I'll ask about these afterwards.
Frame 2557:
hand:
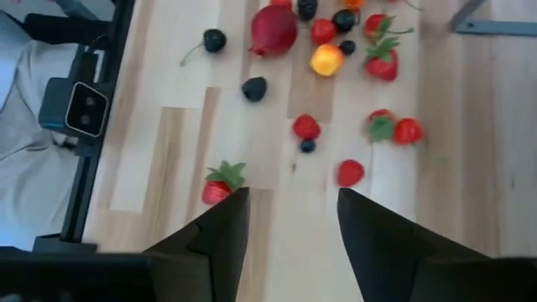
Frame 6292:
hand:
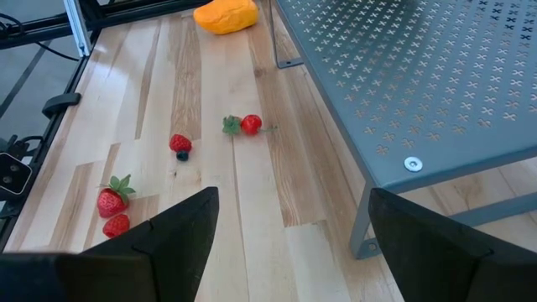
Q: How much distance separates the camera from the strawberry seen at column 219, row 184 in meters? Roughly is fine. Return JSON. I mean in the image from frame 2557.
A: {"answer_m": 0.24}
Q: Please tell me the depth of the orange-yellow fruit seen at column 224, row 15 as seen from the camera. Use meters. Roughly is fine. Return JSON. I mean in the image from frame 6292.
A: {"answer_m": 0.48}
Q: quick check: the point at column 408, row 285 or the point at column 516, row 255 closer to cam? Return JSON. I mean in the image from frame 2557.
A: {"answer": "point at column 408, row 285"}
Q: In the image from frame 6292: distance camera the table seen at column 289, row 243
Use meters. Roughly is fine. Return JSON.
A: {"answer_m": 0.26}
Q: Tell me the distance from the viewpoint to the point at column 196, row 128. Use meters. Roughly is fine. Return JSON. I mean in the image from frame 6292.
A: {"answer_m": 0.38}
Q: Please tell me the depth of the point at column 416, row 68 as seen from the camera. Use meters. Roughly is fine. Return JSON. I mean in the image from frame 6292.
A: {"answer_m": 0.19}
